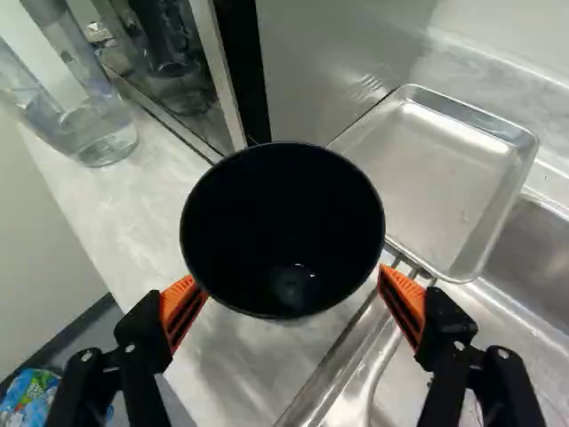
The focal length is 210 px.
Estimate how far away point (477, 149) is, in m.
0.33
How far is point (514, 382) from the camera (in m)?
0.09
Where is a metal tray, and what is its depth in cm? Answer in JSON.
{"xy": [447, 164], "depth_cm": 31.9}
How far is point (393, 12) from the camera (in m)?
0.23
